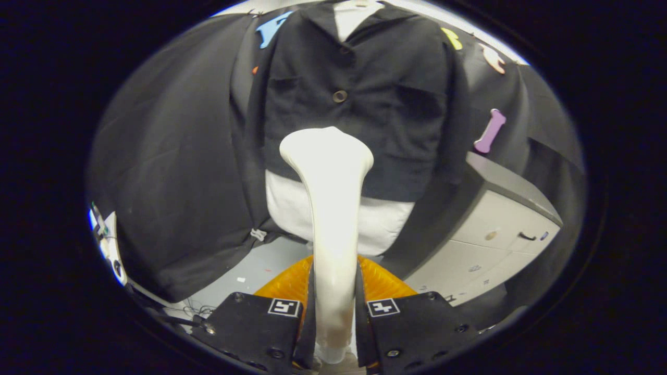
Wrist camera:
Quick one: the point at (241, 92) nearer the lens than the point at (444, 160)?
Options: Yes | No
No
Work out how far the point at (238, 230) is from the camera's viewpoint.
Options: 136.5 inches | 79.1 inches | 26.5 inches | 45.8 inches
45.8 inches
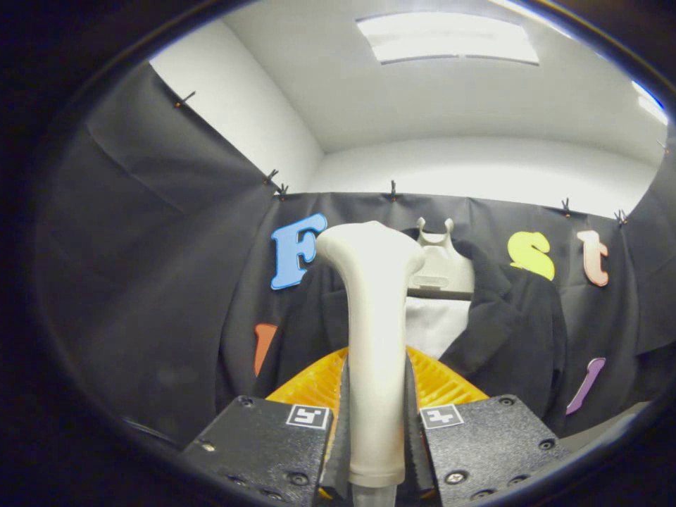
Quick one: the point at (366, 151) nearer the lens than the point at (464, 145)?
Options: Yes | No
No
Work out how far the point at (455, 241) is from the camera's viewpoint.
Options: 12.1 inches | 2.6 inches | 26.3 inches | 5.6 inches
12.1 inches
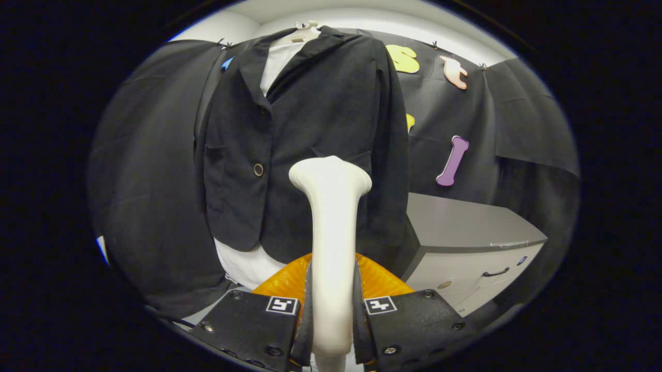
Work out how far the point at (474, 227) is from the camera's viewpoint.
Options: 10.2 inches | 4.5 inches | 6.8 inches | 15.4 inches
10.2 inches
